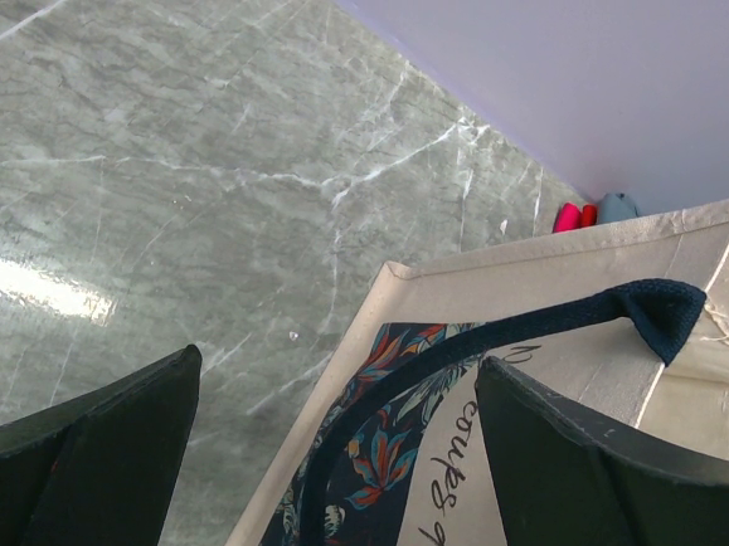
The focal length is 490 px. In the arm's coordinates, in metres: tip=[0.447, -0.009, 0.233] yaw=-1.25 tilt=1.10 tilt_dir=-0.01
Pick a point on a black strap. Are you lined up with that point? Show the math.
Black strap: pixel (664, 307)
Going straight down, the gripper lands at: (177, 361)
Error right in the image: about 0.111 m
Error up in the image: about 0.021 m
Image right, in the arm's axes = (cos(yaw), sin(yaw)) = (cos(-1.25), sin(-1.25)) = (0.315, -0.949)
Image up, in the arm's axes = (-sin(yaw), cos(yaw)) = (0.949, 0.315)
Move = error right * image right + error up * image up = 0.111 * (0.315, -0.949) + 0.021 * (0.949, 0.315) = (0.055, -0.099) m
Target = tip + move = (0.447, -0.009) + (0.055, -0.099) = (0.502, -0.108) m
Distance to move = sqrt(0.055^2 + (-0.099)^2) = 0.113 m
Lined up (within 0.02 m)? 0.113 >= 0.02, so no
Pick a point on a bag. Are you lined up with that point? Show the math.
Bag: pixel (392, 510)
Going straight down, the gripper lands at: (177, 361)
Error right in the image: about 0.072 m
Error up in the image: about -0.070 m
Image right, in the arm's axes = (cos(yaw), sin(yaw)) = (cos(-1.25), sin(-1.25)) = (0.315, -0.949)
Image up, in the arm's axes = (-sin(yaw), cos(yaw)) = (0.949, 0.315)
Move = error right * image right + error up * image up = 0.072 * (0.315, -0.949) + (-0.070) * (0.949, 0.315) = (-0.044, -0.090) m
Target = tip + move = (0.447, -0.009) + (-0.044, -0.090) = (0.403, -0.099) m
Distance to move = sqrt((-0.044)^2 + (-0.090)^2) = 0.100 m
Lined up (within 0.02 m)? 0.100 >= 0.02, so no
